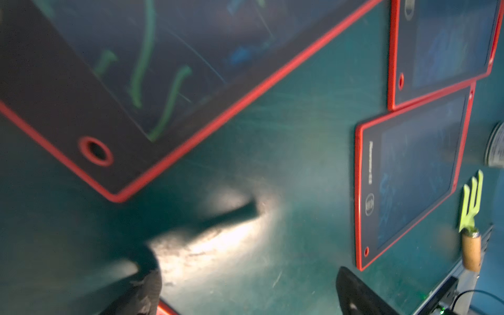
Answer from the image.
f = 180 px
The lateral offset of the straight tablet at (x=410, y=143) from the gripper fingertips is 165 millimetres to the right.
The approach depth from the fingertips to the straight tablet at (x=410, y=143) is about 109 millimetres.
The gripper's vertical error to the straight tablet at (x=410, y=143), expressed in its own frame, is 28 millimetres up.
